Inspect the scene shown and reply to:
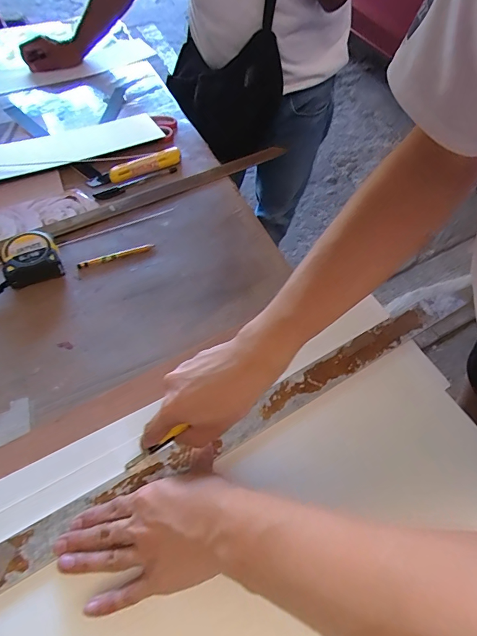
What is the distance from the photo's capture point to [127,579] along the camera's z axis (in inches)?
14.09

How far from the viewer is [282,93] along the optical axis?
0.733 meters

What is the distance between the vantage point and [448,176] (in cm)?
29.8

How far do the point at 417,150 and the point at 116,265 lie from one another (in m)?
0.412

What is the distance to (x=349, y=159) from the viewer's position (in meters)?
1.934

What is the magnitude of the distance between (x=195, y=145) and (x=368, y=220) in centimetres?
48.3

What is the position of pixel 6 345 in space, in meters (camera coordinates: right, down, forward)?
(-0.279, 0.032, 0.493)

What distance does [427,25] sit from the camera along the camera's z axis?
26.0 cm

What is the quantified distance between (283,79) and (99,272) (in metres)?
0.509

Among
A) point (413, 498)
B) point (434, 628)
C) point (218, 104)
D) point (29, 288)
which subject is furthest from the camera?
point (218, 104)

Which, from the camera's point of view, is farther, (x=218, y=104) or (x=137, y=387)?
(x=218, y=104)

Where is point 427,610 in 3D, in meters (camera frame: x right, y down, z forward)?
(0.077, 0.117, 0.165)

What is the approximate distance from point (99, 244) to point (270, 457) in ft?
1.239

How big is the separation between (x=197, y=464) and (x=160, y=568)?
9.8cm

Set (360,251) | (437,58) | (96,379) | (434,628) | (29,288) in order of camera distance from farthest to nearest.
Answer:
(29,288) > (96,379) > (360,251) > (437,58) > (434,628)

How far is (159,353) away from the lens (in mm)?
492

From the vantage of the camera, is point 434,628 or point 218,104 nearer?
point 434,628

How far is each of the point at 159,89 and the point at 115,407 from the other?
0.683 meters

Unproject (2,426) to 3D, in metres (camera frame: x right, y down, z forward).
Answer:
(-0.248, 0.113, 0.438)

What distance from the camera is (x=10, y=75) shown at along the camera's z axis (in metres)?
0.849

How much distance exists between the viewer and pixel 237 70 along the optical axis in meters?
0.685

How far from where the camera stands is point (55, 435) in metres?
0.431

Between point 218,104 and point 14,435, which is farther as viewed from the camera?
point 218,104
